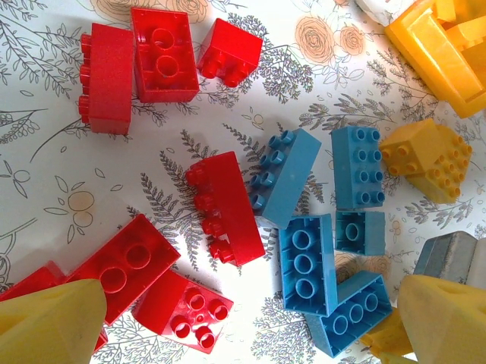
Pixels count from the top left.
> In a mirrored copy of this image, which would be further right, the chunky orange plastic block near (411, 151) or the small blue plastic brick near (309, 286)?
The small blue plastic brick.
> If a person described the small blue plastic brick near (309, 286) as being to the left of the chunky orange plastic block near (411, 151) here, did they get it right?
Yes.
